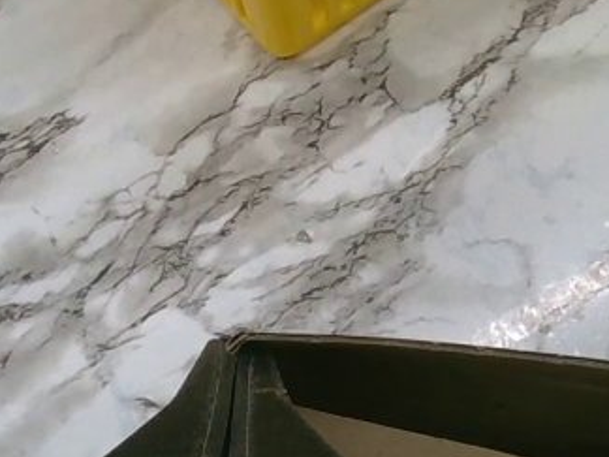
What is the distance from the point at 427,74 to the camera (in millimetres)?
333

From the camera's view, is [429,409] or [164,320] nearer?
[429,409]

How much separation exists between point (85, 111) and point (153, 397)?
0.450ft

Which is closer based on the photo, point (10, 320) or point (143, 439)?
point (143, 439)

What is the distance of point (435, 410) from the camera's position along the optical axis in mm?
158

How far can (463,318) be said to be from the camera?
28.9cm

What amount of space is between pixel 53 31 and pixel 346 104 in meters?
0.148

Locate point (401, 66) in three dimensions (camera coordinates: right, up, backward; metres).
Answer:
(0.043, 0.072, -0.336)

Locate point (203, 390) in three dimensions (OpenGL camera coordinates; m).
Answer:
(-0.016, -0.026, -0.114)

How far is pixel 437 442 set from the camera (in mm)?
161

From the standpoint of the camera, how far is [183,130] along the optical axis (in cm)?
33.0

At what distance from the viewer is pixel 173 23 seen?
1.158 feet

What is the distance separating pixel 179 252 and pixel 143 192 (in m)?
0.033

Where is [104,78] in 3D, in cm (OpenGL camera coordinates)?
(-9.4, 7.0, -34.4)

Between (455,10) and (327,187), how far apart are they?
0.348 ft

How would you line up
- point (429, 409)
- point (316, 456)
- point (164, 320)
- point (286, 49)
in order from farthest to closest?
1. point (286, 49)
2. point (164, 320)
3. point (429, 409)
4. point (316, 456)

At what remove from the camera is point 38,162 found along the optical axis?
0.328 metres

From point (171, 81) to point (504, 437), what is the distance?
0.239 m

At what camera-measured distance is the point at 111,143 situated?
32.9cm

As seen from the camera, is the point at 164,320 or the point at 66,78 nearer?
the point at 164,320

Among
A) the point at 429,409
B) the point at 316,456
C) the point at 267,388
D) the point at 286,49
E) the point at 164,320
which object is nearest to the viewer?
the point at 316,456

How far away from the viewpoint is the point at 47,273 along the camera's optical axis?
30.7 centimetres

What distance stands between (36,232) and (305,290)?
4.73 inches
